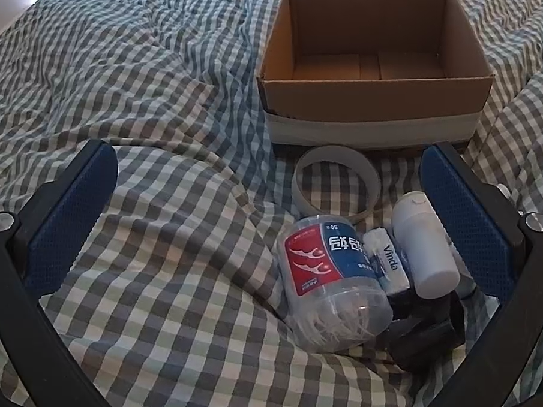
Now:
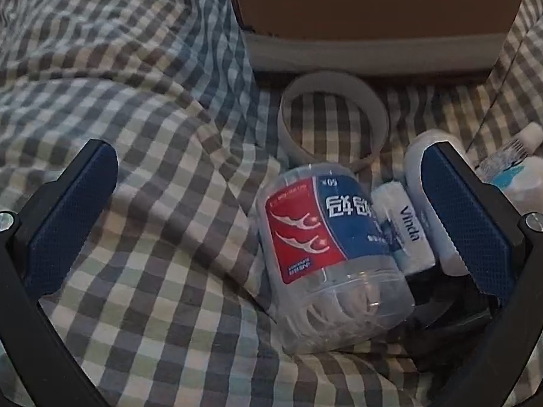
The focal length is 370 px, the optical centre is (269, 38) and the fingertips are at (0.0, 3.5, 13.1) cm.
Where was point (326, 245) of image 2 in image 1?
[329, 269]
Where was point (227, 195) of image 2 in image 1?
[256, 237]
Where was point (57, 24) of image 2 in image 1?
[109, 98]
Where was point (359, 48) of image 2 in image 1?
[359, 127]
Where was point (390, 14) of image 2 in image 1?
[383, 102]
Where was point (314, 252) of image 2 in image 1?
[320, 273]
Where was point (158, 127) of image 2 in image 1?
[204, 187]
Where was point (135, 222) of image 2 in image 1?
[191, 253]
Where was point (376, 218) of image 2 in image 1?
[366, 253]
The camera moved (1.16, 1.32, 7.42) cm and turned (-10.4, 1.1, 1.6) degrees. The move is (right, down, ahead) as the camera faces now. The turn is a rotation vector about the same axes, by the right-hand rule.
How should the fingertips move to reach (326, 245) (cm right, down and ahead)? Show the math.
Same point in image 1: (329, 269)
Lens distortion: too large to triangulate
Depth: about 13.9 cm
Right of the camera: about 2.4 cm
Down from the camera: about 8.8 cm
From the fingertips = (right, down, depth) - fingertips = (2.4, 8.8, 13.9) - (0.0, 3.5, 13.1) = (2.4, 5.3, 0.8) cm
Between the fingers? no
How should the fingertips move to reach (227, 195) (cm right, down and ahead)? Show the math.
Same point in image 1: (256, 237)
Lens distortion: too large to triangulate
Depth: about 18.1 cm
Right of the camera: about -2.2 cm
Down from the camera: about 8.2 cm
From the fingertips = (right, down, depth) - fingertips = (-2.2, 8.2, 18.1) - (0.0, 3.5, 13.1) = (-2.2, 4.7, 5.0) cm
Between the fingers? no
